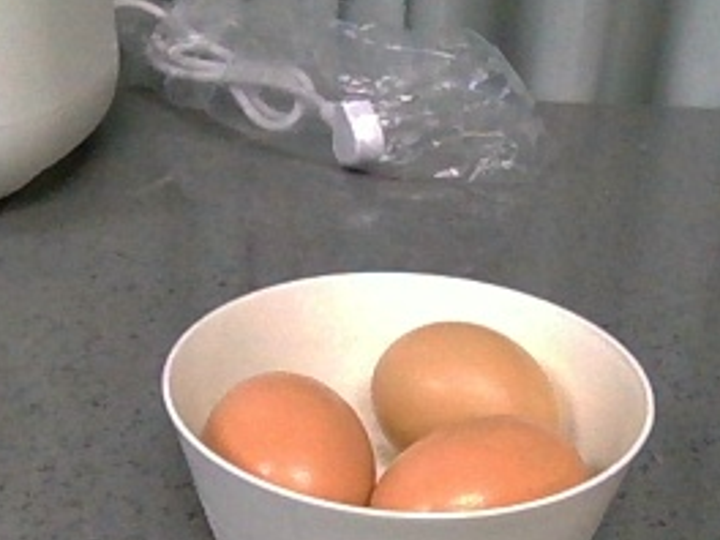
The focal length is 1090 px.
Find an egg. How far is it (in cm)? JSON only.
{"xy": [287, 426], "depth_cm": 25.6}
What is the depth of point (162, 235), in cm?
46.2
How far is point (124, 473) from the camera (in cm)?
30.9
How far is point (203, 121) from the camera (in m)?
0.603
